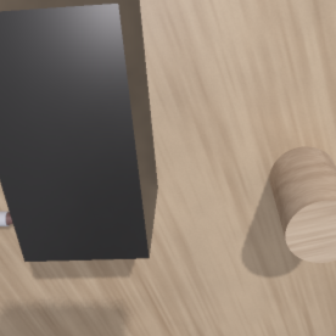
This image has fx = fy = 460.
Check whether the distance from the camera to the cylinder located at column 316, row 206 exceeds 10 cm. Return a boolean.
True

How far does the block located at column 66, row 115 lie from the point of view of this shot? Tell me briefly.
Somewhere near 15.8 cm.

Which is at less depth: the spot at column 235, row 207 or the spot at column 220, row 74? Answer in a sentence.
It looks like the spot at column 220, row 74 is nearer.

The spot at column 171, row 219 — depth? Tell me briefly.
Around 24.4 cm.

